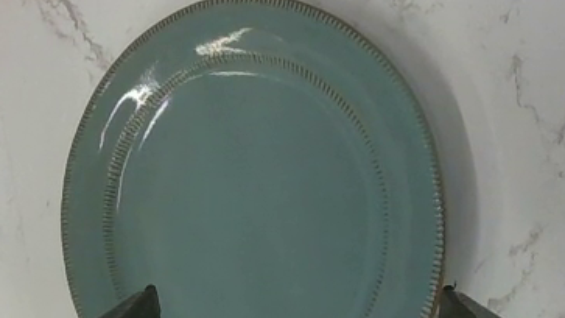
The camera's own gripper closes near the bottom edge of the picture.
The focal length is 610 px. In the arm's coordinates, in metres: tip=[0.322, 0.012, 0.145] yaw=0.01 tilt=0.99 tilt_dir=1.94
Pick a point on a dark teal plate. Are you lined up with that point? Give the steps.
Dark teal plate: at (254, 172)
Going straight down, the gripper lands at: (430, 278)
Offset right in the picture ~ -0.089 m
Offset up in the picture ~ 0.049 m
Picture right, in the arm's axes = (cos(yaw), sin(yaw)) = (cos(0.01), sin(0.01)) = (1.000, 0.010)
Picture up, in the arm's axes = (-sin(yaw), cos(yaw)) = (-0.010, 1.000)
Move = offset right * picture right + offset up * picture up = -0.089 * (1.000, 0.010) + 0.049 * (-0.010, 1.000) = (-0.089, 0.048) m
New position = tip + move = (0.322, 0.012) + (-0.089, 0.048) = (0.233, 0.060) m
Length of the move = sqrt((-0.089)**2 + 0.048**2) = 0.101 m
Lined up (within 0.02 m)? 0.101 >= 0.02, so no
